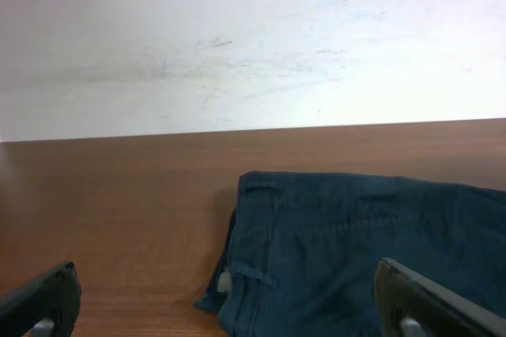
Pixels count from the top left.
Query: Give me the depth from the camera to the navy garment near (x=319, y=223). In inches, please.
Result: 14.2
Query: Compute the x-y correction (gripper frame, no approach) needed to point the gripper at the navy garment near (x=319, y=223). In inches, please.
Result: right 4.3, down 5.7
